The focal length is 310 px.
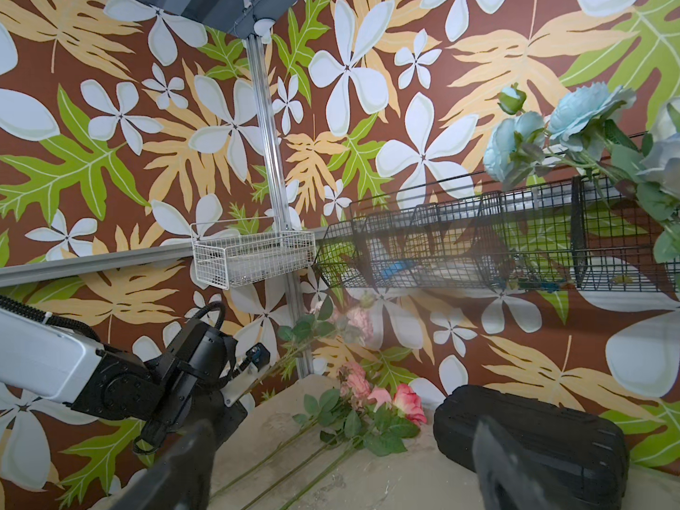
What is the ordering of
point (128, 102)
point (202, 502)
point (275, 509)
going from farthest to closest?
1. point (128, 102)
2. point (275, 509)
3. point (202, 502)

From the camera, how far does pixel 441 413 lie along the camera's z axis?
0.54 metres

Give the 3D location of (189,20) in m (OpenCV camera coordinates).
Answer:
(-0.378, -0.549, 0.795)

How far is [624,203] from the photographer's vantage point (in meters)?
0.44

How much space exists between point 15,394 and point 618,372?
98.9cm

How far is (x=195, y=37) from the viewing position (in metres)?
0.80

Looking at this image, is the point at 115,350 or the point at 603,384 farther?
the point at 603,384

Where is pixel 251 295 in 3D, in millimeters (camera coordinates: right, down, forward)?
(-248, 107, 883)

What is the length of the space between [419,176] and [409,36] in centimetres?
24.8

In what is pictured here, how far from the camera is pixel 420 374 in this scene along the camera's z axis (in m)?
0.73

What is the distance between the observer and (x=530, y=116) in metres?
0.36

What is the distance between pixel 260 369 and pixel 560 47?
2.118ft

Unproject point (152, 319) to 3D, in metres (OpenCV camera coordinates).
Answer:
(-0.416, 0.135, 0.701)

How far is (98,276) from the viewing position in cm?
63.2

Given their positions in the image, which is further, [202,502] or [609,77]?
[609,77]

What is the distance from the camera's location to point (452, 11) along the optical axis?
0.55m

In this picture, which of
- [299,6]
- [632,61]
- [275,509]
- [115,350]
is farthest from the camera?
[299,6]

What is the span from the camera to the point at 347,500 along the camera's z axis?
1.582ft

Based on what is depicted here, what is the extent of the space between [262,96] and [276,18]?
185mm

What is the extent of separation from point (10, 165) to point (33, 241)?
0.13 meters

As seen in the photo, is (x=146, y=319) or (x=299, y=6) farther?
(x=299, y=6)

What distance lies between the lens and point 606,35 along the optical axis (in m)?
0.43

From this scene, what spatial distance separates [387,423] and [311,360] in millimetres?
416
